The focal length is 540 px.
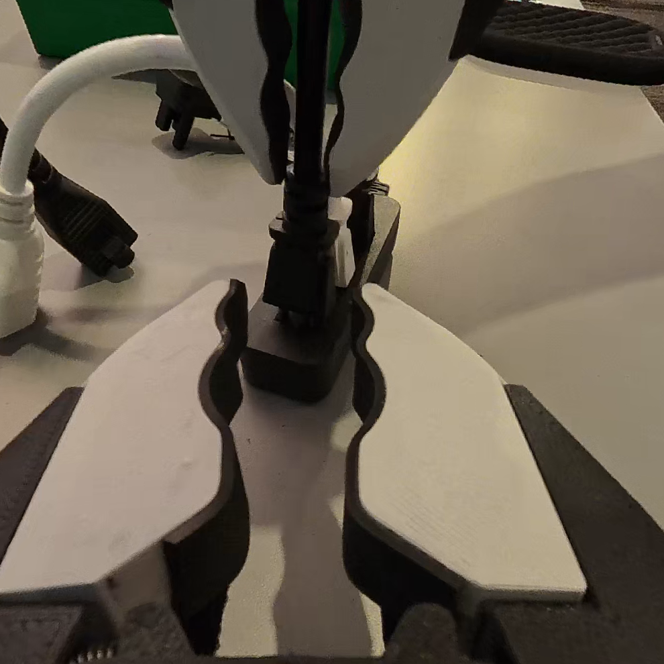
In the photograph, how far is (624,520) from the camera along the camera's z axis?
0.241 ft

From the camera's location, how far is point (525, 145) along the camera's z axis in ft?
1.235

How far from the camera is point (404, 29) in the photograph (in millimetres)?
118

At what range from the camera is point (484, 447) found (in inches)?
3.29

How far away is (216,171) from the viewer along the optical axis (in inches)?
12.61

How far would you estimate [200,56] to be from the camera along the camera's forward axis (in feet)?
0.430

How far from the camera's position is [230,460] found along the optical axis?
0.079m

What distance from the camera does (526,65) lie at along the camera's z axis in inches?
18.54
